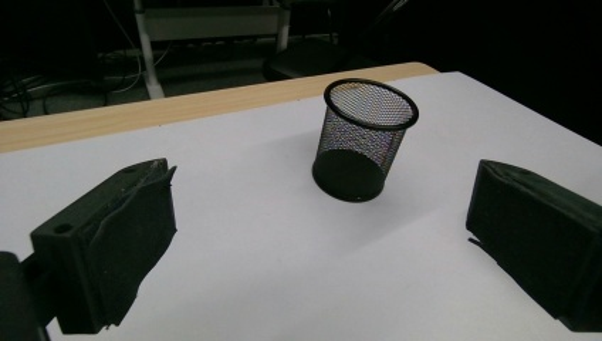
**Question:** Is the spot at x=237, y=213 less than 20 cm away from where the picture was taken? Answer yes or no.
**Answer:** no

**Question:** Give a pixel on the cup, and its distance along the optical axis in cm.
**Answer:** x=365, y=138, 27.1 cm

